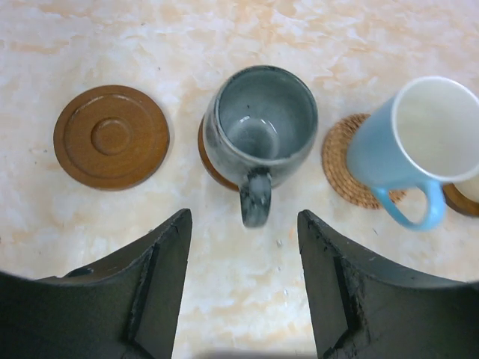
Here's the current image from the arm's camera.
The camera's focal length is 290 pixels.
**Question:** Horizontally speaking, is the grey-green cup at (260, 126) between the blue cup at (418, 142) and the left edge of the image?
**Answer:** yes

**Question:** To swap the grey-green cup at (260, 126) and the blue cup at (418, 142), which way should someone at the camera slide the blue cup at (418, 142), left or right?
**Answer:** left

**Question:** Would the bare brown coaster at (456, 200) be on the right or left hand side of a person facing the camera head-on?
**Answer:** left

